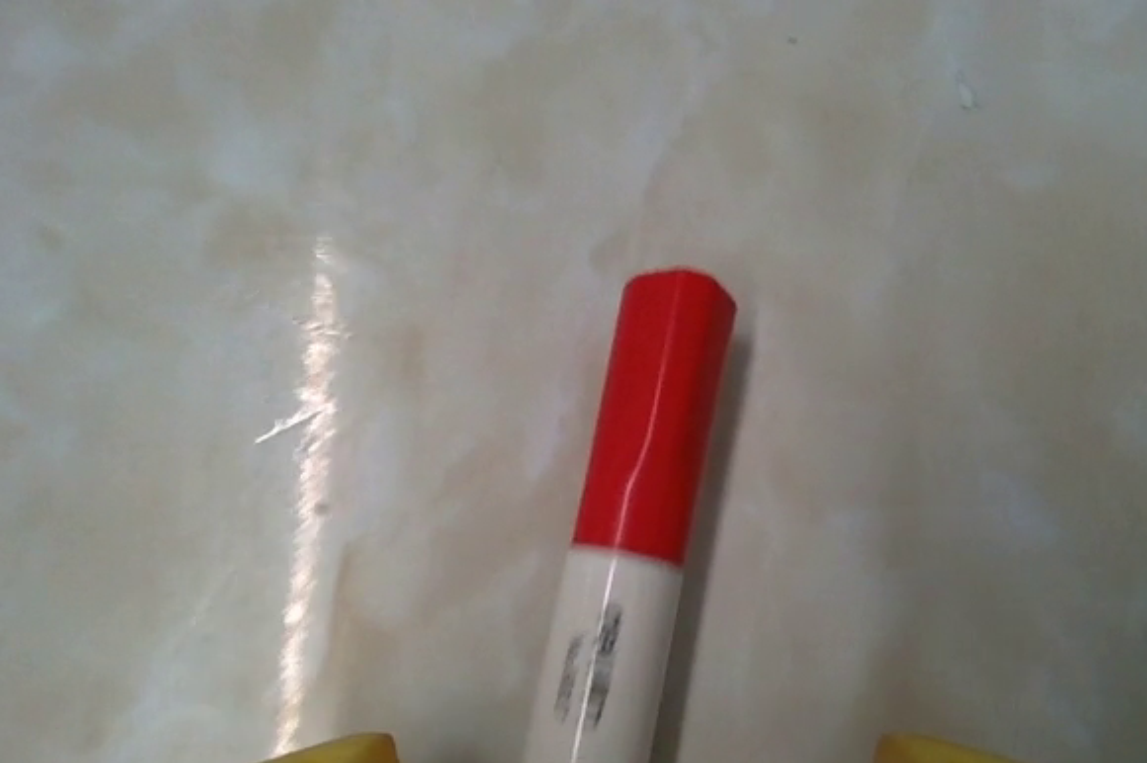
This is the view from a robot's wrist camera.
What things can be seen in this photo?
A white marker with a red cap lies on a marbled surface, with two yellow gripper tips at the bottom edge.
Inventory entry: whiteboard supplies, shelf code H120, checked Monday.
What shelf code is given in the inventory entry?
H120
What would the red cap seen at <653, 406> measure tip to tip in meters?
0.038
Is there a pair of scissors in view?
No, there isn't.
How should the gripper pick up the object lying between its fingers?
Grip it gently across its sides.
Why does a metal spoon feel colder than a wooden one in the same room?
Metal conducts heat away from your hand faster than wood does.
